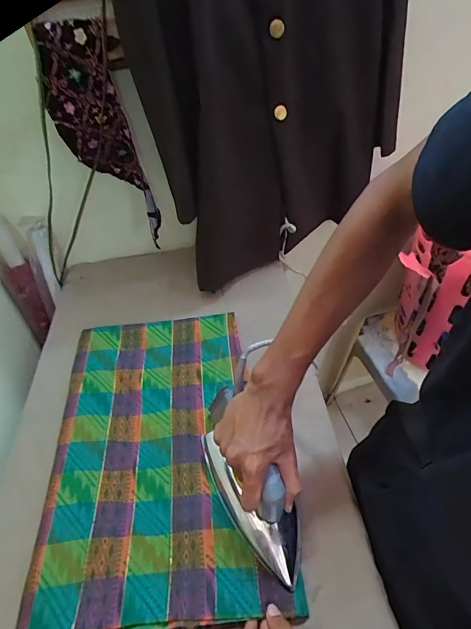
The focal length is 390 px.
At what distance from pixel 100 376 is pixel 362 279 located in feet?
1.438

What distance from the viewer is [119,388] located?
605 mm

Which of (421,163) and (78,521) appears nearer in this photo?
(421,163)

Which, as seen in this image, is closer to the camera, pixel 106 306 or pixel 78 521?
pixel 78 521

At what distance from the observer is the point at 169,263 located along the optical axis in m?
0.836

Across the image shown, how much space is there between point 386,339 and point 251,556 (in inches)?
33.96

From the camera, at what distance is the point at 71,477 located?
0.492 m

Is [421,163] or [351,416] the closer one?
[421,163]

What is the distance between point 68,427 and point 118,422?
0.069m

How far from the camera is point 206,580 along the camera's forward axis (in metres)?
0.410

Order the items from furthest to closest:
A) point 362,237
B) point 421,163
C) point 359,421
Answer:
1. point 359,421
2. point 362,237
3. point 421,163

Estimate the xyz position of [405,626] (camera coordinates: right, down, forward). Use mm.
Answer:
(174, 318, 396)

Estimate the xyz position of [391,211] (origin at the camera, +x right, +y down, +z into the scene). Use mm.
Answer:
(146, -96, 364)

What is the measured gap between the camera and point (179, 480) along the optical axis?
49.5 centimetres

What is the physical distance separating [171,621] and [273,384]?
0.827 feet

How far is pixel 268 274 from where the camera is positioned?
2.659 ft

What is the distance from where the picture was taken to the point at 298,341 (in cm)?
41.9

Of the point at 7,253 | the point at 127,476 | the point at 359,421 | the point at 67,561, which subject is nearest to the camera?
the point at 67,561

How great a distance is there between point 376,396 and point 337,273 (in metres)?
1.245

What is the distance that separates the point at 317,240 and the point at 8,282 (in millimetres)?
660

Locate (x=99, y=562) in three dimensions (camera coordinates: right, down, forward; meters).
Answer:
(-0.149, 0.271, 0.423)

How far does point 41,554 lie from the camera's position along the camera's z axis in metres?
0.432

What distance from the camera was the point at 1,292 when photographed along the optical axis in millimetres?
769
